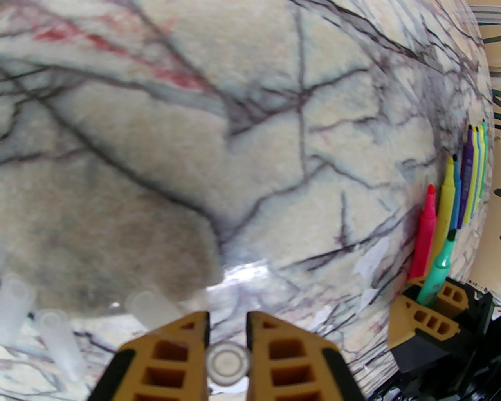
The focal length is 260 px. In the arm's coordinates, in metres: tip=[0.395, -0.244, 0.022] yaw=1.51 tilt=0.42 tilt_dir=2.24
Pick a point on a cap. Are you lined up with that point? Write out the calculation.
Cap: at (228, 361)
Going straight down, the gripper lands at: (203, 295)
Error right in the picture ~ -0.006 m (as if seen from straight overhead; perspective puts the point's pixel right of the landing spot)
Error up in the picture ~ 0.005 m (as if seen from straight overhead; perspective puts the point's pixel below the landing spot)
Picture right, in the arm's axes = (cos(yaw), sin(yaw)) = (cos(1.51), sin(1.51)) = (0.061, 0.998)
Picture up, in the arm's axes = (-sin(yaw), cos(yaw)) = (-0.998, 0.061)
Move = error right * picture right + error up * picture up = -0.006 * (0.061, 0.998) + 0.005 * (-0.998, 0.061) = (-0.005, -0.006) m
Target = tip + move = (0.395, -0.244) + (-0.005, -0.006) = (0.390, -0.250) m
Length of the move = sqrt((-0.005)**2 + (-0.006)**2) = 0.008 m
Lined up (within 0.02 m)? 0.008 < 0.02, so yes
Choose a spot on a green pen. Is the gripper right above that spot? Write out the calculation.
Green pen: at (440, 266)
Going straight down, the gripper lands at: (203, 295)
Error right in the picture ~ 0.137 m
Error up in the picture ~ -0.003 m
Picture right, in the arm's axes = (cos(yaw), sin(yaw)) = (cos(1.51), sin(1.51)) = (0.061, 0.998)
Picture up, in the arm's axes = (-sin(yaw), cos(yaw)) = (-0.998, 0.061)
Move = error right * picture right + error up * picture up = 0.137 * (0.061, 0.998) + (-0.003) * (-0.998, 0.061) = (0.011, 0.137) m
Target = tip + move = (0.395, -0.244) + (0.011, 0.137) = (0.406, -0.107) m
Length of the move = sqrt(0.011**2 + 0.137**2) = 0.137 m
Lined up (within 0.02 m)? 0.137 >= 0.02, so no
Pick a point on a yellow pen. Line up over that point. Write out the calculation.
Yellow pen: at (447, 191)
Going straight down, the gripper lands at: (203, 295)
Error right in the picture ~ 0.210 m
Error up in the picture ~ 0.035 m
Picture right, in the arm's axes = (cos(yaw), sin(yaw)) = (cos(1.51), sin(1.51)) = (0.061, 0.998)
Picture up, in the arm's axes = (-sin(yaw), cos(yaw)) = (-0.998, 0.061)
Move = error right * picture right + error up * picture up = 0.210 * (0.061, 0.998) + 0.035 * (-0.998, 0.061) = (-0.022, 0.212) m
Target = tip + move = (0.395, -0.244) + (-0.022, 0.212) = (0.373, -0.032) m
Length of the move = sqrt((-0.022)**2 + 0.212**2) = 0.213 m
Lined up before moving (within 0.02 m)? 0.213 >= 0.02, so no
